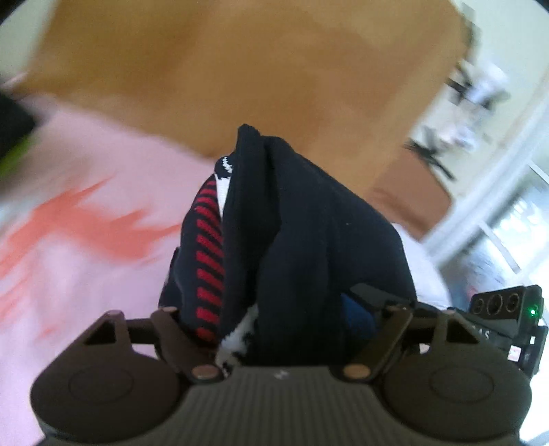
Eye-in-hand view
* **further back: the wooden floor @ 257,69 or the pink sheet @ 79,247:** wooden floor
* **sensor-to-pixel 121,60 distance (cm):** 26.6
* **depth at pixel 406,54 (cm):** 34.1
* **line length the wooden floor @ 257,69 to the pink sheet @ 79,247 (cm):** 34.2
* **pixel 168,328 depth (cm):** 8.0
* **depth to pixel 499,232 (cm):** 54.8
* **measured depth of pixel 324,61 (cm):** 34.1
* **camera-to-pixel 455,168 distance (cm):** 56.2
